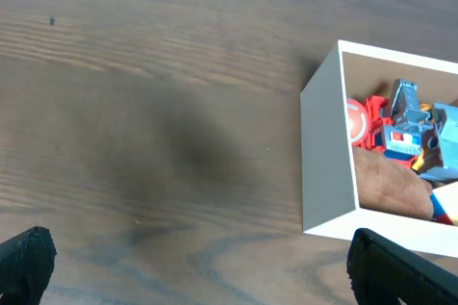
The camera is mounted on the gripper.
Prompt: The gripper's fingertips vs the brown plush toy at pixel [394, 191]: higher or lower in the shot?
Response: lower

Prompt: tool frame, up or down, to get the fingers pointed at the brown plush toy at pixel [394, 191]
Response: down

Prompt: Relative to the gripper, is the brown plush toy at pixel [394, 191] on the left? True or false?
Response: false

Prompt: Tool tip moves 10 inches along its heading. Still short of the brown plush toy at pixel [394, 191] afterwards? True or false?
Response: false

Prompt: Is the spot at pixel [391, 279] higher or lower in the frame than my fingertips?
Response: lower

